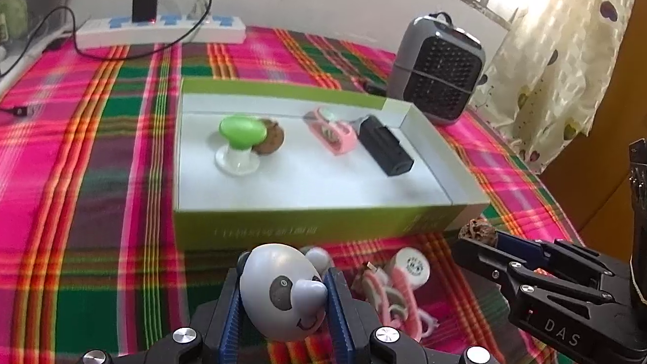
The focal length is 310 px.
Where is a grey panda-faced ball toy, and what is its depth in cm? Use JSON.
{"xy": [282, 293], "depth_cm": 10.3}
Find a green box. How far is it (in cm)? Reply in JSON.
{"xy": [309, 229], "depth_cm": 17.3}
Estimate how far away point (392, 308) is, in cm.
15.0
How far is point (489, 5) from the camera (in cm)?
53.7
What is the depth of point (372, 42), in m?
0.598
